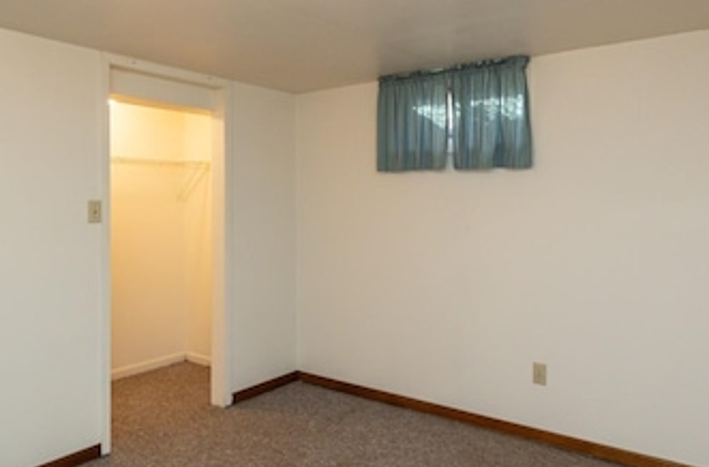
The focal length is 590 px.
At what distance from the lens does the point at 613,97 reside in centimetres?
314

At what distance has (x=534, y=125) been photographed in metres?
3.38

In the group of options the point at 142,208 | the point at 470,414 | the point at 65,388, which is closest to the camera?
the point at 65,388

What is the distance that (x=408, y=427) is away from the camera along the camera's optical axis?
3.56 m

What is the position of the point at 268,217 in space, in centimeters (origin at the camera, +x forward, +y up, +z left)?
(417, 11, 62)

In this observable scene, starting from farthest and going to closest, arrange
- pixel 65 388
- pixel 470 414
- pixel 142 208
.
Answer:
pixel 142 208
pixel 470 414
pixel 65 388

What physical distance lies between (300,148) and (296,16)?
6.05 feet

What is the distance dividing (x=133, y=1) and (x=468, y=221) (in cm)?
220

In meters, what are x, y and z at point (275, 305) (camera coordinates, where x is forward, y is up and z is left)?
(4.24, -0.53, 0.59)

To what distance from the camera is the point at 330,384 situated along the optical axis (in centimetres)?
425

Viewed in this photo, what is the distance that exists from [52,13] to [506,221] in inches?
99.7

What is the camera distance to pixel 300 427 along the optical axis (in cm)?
350

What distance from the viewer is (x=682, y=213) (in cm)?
295

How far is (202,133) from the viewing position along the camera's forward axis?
4.91 meters

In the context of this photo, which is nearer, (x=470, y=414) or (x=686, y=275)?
(x=686, y=275)

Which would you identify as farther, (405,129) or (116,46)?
(405,129)

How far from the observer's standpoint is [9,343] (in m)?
2.68

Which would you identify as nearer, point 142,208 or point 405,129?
point 405,129

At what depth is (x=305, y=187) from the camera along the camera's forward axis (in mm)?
4366

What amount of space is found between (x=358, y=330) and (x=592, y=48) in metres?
2.24

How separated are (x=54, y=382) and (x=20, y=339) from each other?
295 mm

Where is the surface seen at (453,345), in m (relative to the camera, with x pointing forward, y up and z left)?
(3.70, -0.71, -0.61)

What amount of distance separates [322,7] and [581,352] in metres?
2.22
